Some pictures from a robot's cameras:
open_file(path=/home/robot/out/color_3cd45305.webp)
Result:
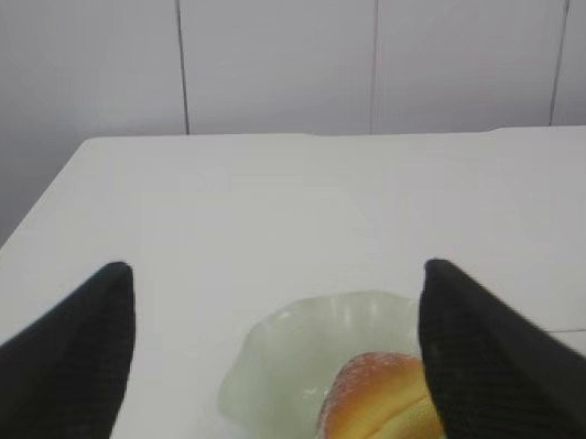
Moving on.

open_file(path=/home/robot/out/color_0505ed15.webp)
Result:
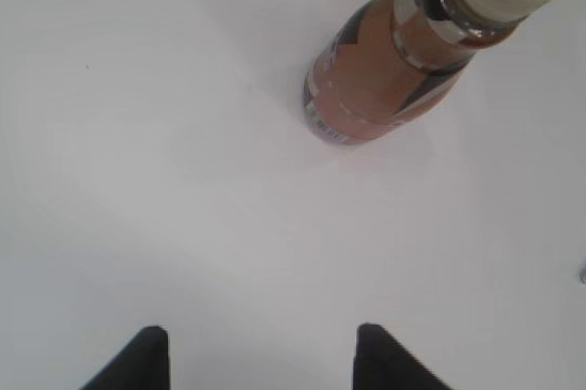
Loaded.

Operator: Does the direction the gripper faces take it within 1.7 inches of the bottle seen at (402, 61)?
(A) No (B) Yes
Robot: (A)
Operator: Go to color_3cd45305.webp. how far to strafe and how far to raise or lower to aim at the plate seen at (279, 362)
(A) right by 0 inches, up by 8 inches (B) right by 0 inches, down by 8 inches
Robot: (B)
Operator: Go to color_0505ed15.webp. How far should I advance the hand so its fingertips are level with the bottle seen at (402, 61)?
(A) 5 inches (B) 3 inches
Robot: (A)
